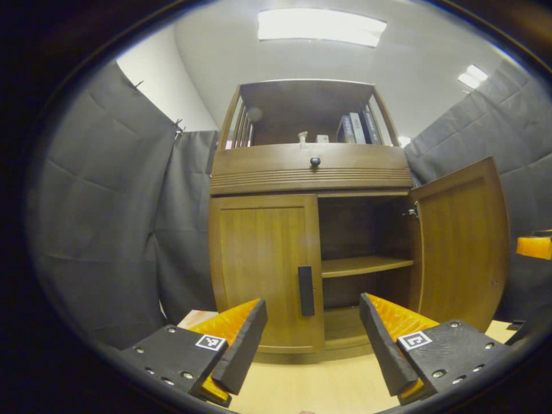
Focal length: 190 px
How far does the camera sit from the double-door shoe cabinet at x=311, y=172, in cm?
Roughly 48.9 centimeters

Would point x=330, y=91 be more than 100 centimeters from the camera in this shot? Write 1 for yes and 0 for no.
0

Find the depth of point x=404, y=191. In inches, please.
Roughly 17.9 inches

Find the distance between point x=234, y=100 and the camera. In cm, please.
Roughly 66.8 centimeters

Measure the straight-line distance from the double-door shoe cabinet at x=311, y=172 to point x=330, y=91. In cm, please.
Roughly 57.0 centimeters

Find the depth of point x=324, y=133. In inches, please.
Roughly 37.1 inches

